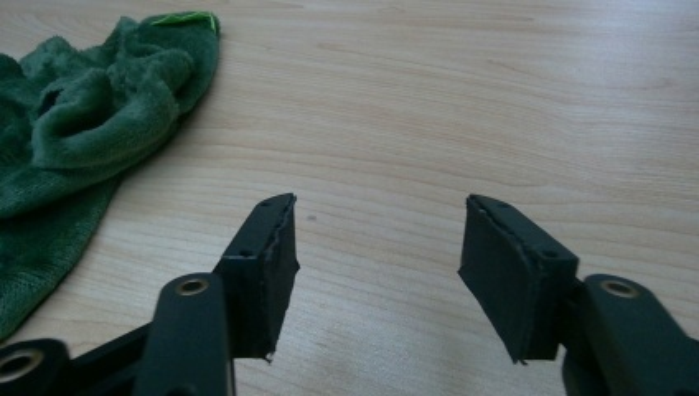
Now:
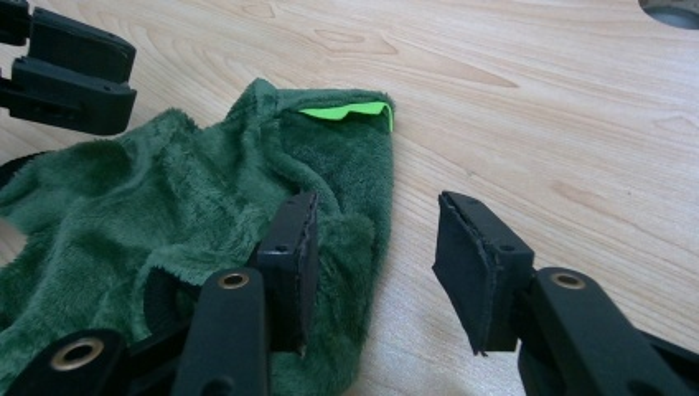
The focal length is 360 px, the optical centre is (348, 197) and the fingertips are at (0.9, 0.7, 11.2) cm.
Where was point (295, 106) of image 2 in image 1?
[146, 22]
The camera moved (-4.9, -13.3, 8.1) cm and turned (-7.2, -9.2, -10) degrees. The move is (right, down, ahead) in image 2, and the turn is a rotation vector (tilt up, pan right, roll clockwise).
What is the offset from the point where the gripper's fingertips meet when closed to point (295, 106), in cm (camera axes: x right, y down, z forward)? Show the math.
Match in image 1: (146, 22)
Lens distortion: small
With the camera's turn undone = (146, 22) rotated by (7.2, 9.2, 10) degrees = (241, -52)
Disparity in y = -52 - 106 = -158 px
Pixels from centre = -52 - 197 = -249 px
Depth = (focal length * move down - pixels from centre * move ahead) / disparity = (360 * (-13.3) - (-249) * 8.1) / (-158) = (-4788 - (-2016.9)) / (-158) = -2771.1 / (-158) = 17.5 cm
Right of the camera = (x - centre x) * depth / focal length = (295 - 348) * 17.5 / 360 = -2.6 cm
Down from the camera = (y - centre y) * depth / focal length = (106 - 197) * 17.5 / 360 = -4.4 cm
Offset = (right, down, depth) - fingertips = (-2.6, -4.4, 17.5) - (0.9, 0.7, 11.2) = (-3.5, -5.1, 6.3) cm
Between the fingers? no
